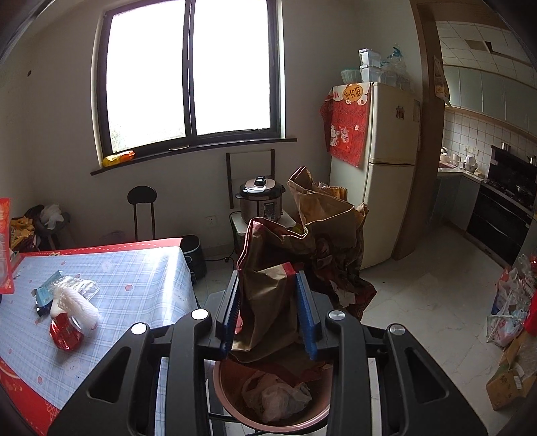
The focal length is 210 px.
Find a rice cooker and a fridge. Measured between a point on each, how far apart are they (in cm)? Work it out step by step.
Rice cooker: pixel (260, 196), depth ≈ 119.5 cm
Fridge: pixel (381, 183), depth ≈ 115.3 cm
Gap across the image ≈ 77.0 cm
Depth gap = 119.5 − 115.3 = 4.2 cm
Straight-line distance = √(gap across the image² + depth gap²) = √(77.0² + 4.2²) = 77.1 cm
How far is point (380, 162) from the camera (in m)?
1.08
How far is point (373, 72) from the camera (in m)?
0.88
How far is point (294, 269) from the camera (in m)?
0.12
